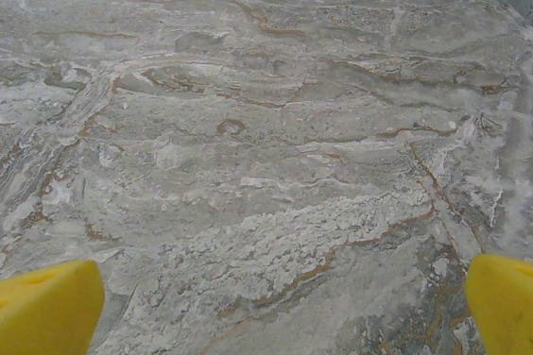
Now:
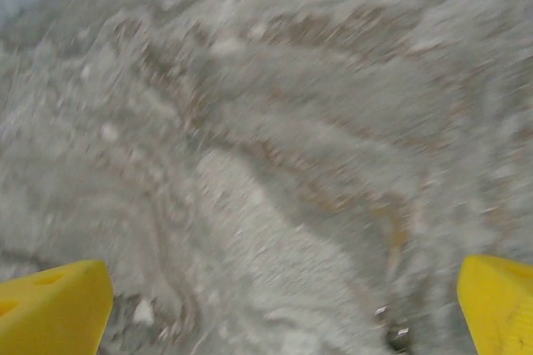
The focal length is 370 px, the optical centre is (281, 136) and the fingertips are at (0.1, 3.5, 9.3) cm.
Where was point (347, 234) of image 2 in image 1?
out of view
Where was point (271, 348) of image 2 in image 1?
out of view
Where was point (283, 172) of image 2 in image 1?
out of view
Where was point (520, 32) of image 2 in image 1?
[68, 122]
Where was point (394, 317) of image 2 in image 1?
out of view
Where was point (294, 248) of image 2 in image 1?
out of view
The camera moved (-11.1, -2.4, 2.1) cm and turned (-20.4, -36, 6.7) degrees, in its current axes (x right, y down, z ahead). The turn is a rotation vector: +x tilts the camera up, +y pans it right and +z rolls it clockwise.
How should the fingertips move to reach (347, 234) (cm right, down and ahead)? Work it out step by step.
In image 1: out of view, so can't triangulate
Depth ≈ 21.2 cm
Right of the camera = (x - centre x) * depth / focal length = (347 - 281) * 21.2 / 370 = 3.8 cm
Down from the camera = (y - centre y) * depth / focal length = (234 - 136) * 21.2 / 370 = 5.6 cm
Offset = (right, down, depth) - fingertips = (3.8, 5.6, 21.2) - (0.1, 3.5, 9.3) = (3.7, 2.1, 11.9) cm
Between the fingers? no
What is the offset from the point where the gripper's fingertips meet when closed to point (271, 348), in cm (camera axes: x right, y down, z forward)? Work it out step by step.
In image 1: out of view, so can't triangulate
Depth ≈ 21.5 cm
Right of the camera ≈ -0.5 cm
Down from the camera ≈ 12.5 cm
Offset = (right, down, depth) - fingertips = (-0.5, 12.5, 21.5) - (0.1, 3.5, 9.3) = (-0.6, 9.0, 12.2) cm
Between the fingers? no
